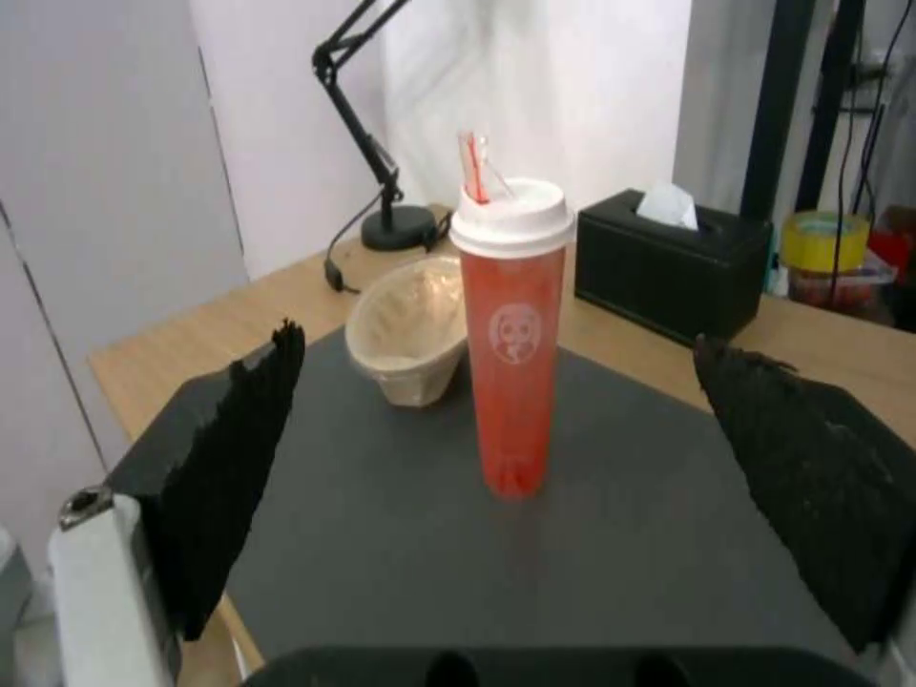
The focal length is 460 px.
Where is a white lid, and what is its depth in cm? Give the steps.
Position in the image: (530, 222)
Edge pixels: (452, 218), (574, 218)
Apparent size = 574 - 452 = 122 px
Real size ≈ 8.4 cm
Depth = focal length × real size / apparent size = 460 × 8.4 / 122 = 31.7 cm
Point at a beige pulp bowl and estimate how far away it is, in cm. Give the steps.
Position in the image: (405, 325)
Edge pixels: (400, 266), (411, 406)
Apparent size = √((411 - 400)² + (406 - 266)²) = 140 px
Real size ≈ 15.2 cm
Depth = focal length × real size / apparent size = 460 × 15.2 / 140 = 49.9 cm
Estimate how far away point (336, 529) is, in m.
0.38
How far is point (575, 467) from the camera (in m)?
0.42
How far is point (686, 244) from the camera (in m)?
0.53
